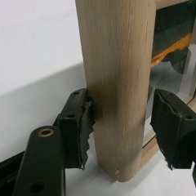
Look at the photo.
Estimate the camera's range to the post at pixel (118, 82). Round it. Spell it out. Answer: Seven centimetres
Does pixel (70, 14) lie farther from the camera than pixel (65, 129)? (yes/no) Answer: Yes
Relative to the camera, is pixel (127, 96) nearer than pixel (34, 15)? (yes/no) Answer: Yes
Can you tell if pixel (106, 179) is more than 19 centimetres away from the camera? (yes/no) Answer: No
What's the distance to pixel (105, 149) from the camera position? Round it. Spell it out. Answer: Ten centimetres
Pixel (105, 149) and the post at pixel (118, 82): distance? Round it. Spell it out. Answer: Five centimetres
